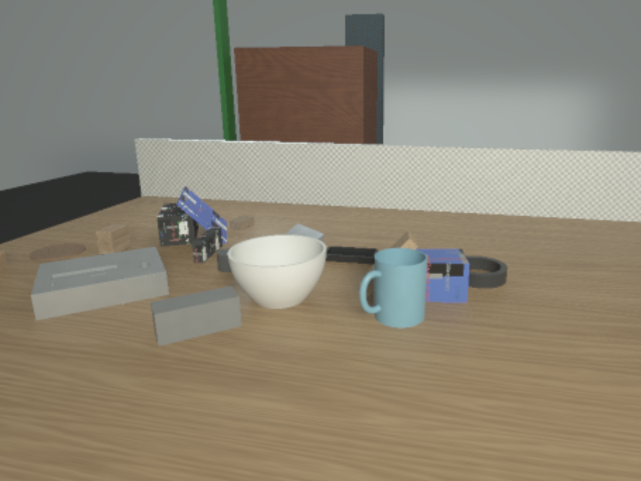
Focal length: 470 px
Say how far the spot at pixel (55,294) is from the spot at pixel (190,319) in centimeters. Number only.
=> 23.4
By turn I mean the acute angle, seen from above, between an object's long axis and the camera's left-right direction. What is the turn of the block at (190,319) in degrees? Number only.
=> 24
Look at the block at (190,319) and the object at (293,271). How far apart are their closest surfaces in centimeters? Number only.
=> 1.3
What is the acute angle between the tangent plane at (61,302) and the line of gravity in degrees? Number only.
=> 0
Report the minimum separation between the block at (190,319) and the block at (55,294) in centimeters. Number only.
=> 12.5
